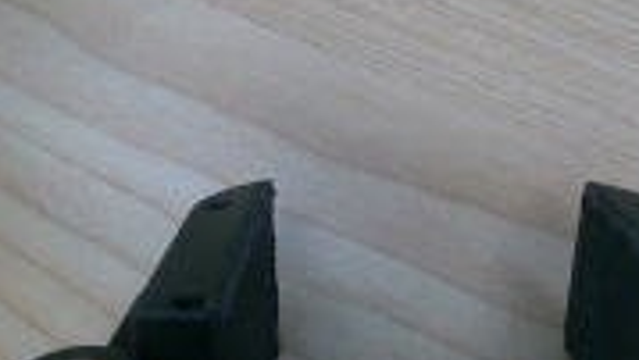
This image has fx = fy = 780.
distance between the surface at (x=183, y=12) and the surface at (x=426, y=33): 4.4 cm
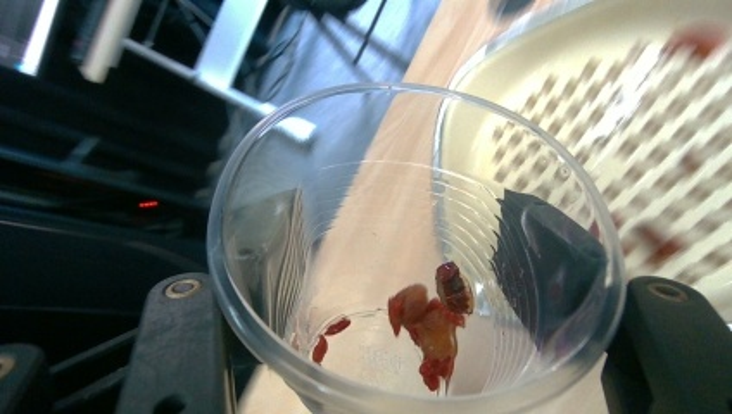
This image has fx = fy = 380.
distance between the surface at (x=271, y=62) and the surface at (x=663, y=92): 204.4 cm
